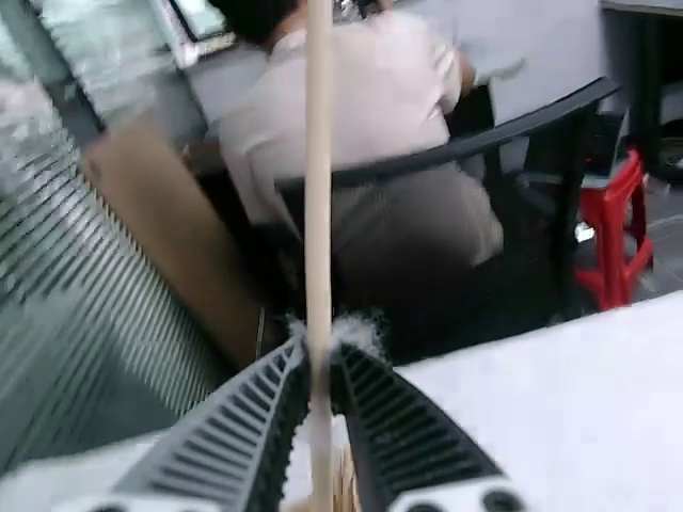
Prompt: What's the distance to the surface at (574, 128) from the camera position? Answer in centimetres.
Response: Approximately 66.6 centimetres

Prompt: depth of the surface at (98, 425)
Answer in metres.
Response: Approximately 0.805 metres

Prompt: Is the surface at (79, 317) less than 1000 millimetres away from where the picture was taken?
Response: Yes

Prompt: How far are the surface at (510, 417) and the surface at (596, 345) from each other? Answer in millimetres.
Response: Approximately 125 millimetres

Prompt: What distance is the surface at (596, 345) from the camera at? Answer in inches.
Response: Approximately 19.8 inches

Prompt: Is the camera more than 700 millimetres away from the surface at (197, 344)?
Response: Yes

